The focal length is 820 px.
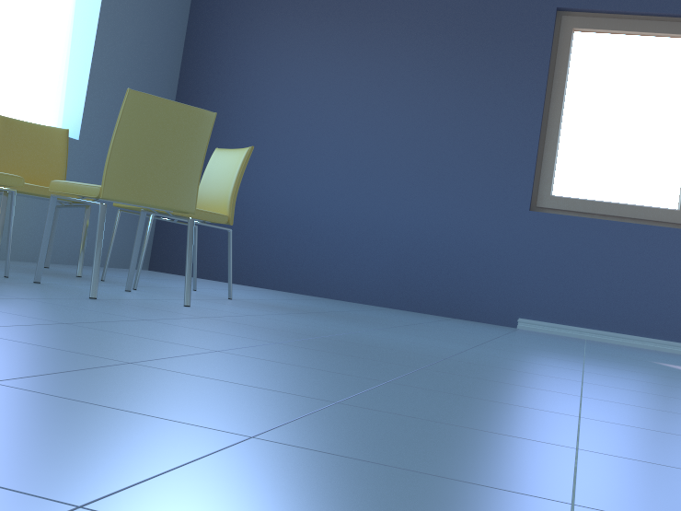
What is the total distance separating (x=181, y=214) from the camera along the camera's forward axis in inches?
138

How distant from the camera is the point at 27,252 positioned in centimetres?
442

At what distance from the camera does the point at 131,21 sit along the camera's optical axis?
5.01 m

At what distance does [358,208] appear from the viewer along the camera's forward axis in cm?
521

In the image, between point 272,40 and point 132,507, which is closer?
point 132,507

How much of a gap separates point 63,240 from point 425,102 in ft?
7.60

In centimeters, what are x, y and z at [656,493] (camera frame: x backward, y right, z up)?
(-102, 40, -30)

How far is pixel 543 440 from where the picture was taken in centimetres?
127

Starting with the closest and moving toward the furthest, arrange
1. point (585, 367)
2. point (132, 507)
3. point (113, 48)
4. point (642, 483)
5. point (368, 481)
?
point (132, 507) < point (368, 481) < point (642, 483) < point (585, 367) < point (113, 48)

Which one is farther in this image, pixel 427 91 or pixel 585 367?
pixel 427 91

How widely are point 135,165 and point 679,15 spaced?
3504 mm

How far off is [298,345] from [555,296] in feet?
9.84

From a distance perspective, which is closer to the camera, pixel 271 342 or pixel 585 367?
pixel 271 342

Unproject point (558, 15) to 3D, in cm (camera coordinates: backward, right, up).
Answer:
(-496, 135, 149)

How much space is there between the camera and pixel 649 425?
62.6 inches

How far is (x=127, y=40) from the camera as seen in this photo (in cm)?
500

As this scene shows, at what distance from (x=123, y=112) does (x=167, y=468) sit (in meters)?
2.07

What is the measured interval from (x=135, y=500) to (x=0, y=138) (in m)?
3.55

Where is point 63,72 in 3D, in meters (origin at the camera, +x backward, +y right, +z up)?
(-4.75, -1.59, 1.06)

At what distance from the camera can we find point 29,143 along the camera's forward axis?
3.98 metres

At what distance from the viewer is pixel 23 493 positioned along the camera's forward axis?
701 millimetres

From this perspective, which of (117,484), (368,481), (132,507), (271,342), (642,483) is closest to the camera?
(132,507)

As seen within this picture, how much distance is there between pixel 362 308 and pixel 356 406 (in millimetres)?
3212
